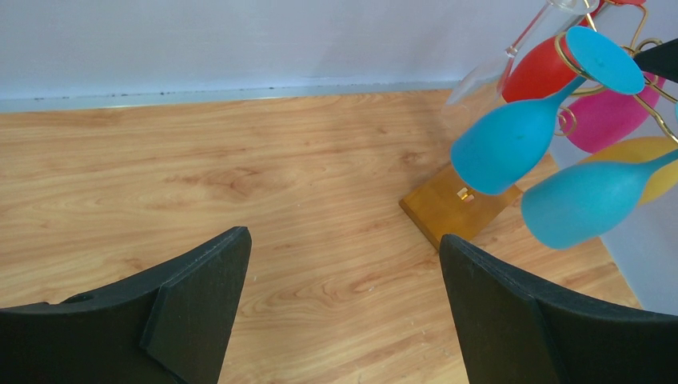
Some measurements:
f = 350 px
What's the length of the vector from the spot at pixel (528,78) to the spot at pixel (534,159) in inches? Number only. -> 7.3
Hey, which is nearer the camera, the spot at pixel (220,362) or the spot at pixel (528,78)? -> spot at pixel (220,362)
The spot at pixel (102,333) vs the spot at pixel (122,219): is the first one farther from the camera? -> no
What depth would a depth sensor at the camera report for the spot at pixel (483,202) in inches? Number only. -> 24.1
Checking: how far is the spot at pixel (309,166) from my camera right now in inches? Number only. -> 21.8
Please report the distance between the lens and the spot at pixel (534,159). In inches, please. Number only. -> 13.8
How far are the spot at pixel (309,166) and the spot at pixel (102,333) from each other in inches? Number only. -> 19.6
